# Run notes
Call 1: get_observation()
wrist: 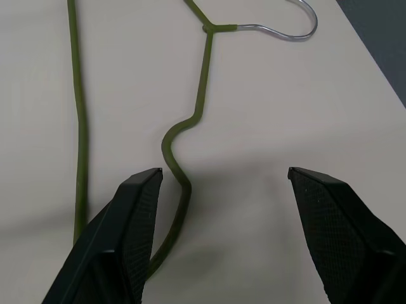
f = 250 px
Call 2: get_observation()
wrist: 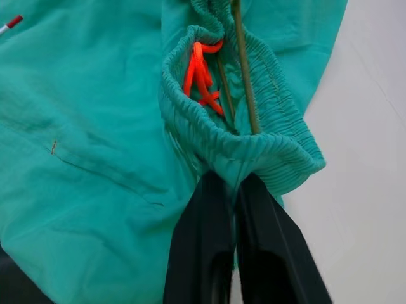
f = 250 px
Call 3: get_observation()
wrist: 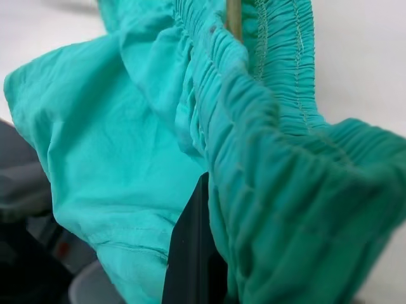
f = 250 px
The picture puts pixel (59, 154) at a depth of 154 millimetres.
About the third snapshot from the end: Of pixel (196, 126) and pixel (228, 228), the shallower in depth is pixel (228, 228).
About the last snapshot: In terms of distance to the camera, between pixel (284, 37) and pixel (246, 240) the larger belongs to pixel (284, 37).
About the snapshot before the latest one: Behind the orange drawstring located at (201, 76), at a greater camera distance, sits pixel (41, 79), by 28 millimetres.
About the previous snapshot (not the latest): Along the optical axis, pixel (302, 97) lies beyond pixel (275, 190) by 109 millimetres.
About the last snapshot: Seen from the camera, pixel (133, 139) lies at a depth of 144 millimetres.
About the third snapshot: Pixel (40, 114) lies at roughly 155 millimetres from the camera.
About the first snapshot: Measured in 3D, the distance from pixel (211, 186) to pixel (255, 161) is 28 millimetres.
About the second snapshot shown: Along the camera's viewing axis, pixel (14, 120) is 143 millimetres out.
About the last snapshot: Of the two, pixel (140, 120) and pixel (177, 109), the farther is pixel (140, 120).
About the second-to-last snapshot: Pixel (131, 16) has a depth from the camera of 181 millimetres.
